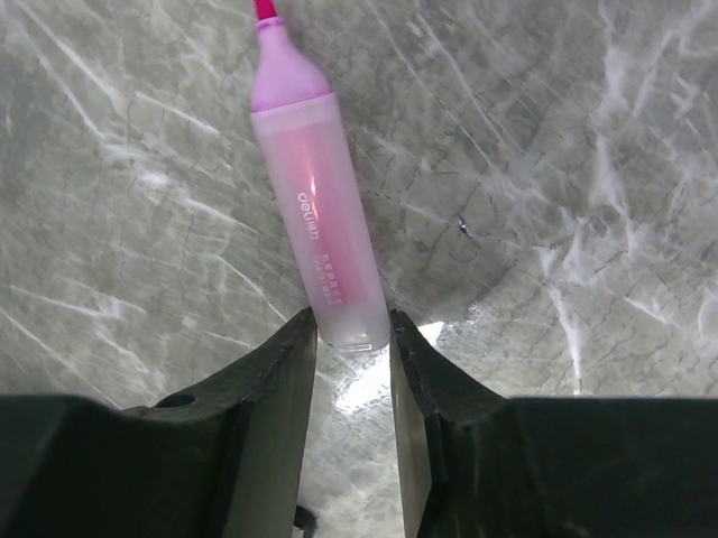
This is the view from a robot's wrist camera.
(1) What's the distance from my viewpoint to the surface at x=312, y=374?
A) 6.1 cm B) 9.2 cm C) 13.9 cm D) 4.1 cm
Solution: C
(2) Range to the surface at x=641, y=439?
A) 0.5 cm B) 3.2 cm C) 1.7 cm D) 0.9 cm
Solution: B
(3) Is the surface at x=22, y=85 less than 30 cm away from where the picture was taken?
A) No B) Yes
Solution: B
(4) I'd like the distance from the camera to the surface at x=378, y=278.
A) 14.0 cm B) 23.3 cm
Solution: A
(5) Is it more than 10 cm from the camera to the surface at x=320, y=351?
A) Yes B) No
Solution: A
